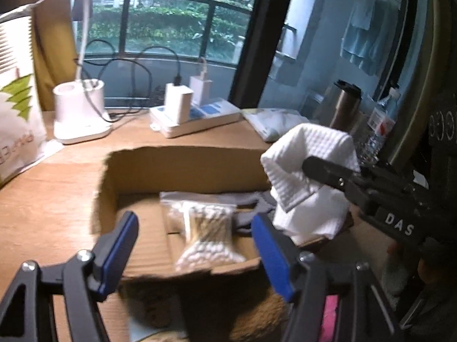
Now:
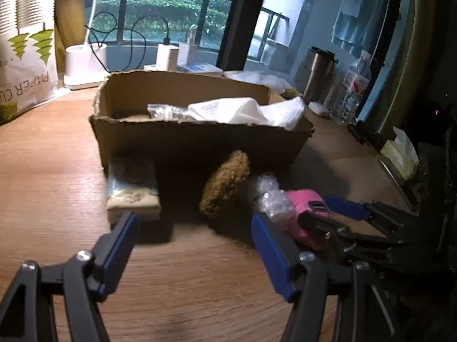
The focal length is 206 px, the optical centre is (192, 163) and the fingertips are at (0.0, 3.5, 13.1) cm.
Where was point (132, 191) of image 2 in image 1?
[158, 337]
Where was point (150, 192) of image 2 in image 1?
[178, 336]
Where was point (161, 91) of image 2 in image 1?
[176, 171]
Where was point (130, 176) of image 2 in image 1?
[153, 318]
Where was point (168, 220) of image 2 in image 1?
out of view
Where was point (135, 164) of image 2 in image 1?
[157, 300]
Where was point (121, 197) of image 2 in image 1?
out of view
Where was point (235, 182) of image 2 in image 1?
[272, 325]
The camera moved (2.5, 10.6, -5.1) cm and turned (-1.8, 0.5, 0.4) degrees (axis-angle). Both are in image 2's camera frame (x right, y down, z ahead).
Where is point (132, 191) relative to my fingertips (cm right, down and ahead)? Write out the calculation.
In image 1: (158, 337)
Lens distortion: too large to triangulate
Depth ≈ 16.8 cm
Right of the camera ≈ -5.1 cm
Down from the camera ≈ 2.4 cm
Offset = (right, down, depth) - fingertips = (-5.1, 2.4, 16.8) - (0.0, 3.5, 13.1) = (-5.1, -1.1, 3.7) cm
If I closed now, would that point be between the fingertips? no
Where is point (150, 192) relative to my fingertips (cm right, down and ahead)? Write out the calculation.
In image 1: (178, 336)
Lens distortion: too large to triangulate
Depth ≈ 17.2 cm
Right of the camera = (x - centre x) · depth / focal length = (150 - 192) · 17.2 / 206 = -3.5 cm
Down from the camera = (y - centre y) · depth / focal length = (192 - 163) · 17.2 / 206 = 2.4 cm
Offset = (right, down, depth) - fingertips = (-3.5, 2.4, 17.2) - (0.0, 3.5, 13.1) = (-3.5, -1.1, 4.1) cm
If I closed now, would that point be between the fingertips? no
